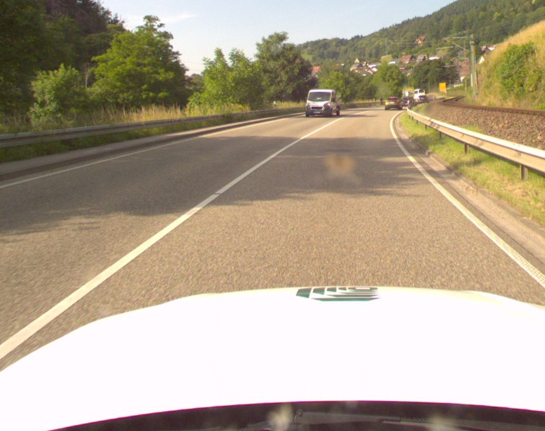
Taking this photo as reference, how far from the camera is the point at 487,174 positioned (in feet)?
28.3

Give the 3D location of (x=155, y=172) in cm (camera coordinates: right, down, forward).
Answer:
(-239, -92, 1075)

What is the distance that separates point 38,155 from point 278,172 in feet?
22.6

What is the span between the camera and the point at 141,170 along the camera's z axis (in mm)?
10989

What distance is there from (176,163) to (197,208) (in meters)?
5.02

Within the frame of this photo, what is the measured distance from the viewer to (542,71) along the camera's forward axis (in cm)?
2793

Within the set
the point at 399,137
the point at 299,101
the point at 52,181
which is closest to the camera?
the point at 52,181

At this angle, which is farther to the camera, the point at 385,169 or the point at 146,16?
the point at 146,16

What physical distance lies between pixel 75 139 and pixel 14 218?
939 centimetres

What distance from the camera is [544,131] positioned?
41.0ft

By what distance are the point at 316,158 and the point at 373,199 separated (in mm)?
5227

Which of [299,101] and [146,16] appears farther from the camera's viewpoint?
[146,16]

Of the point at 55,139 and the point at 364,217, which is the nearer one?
the point at 364,217

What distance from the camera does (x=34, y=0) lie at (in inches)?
595

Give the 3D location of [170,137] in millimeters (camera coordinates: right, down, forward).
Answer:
(-3595, -2819, 18298)

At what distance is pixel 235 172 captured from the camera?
10.6m

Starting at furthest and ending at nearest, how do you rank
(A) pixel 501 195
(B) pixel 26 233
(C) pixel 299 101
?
(C) pixel 299 101, (A) pixel 501 195, (B) pixel 26 233

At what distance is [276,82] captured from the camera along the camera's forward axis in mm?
52660

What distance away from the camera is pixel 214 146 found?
16053 mm

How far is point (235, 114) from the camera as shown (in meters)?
31.6

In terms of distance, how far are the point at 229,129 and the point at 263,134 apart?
3318 mm

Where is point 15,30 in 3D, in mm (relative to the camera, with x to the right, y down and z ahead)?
(-7581, -5419, 14890)

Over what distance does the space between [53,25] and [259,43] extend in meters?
41.9
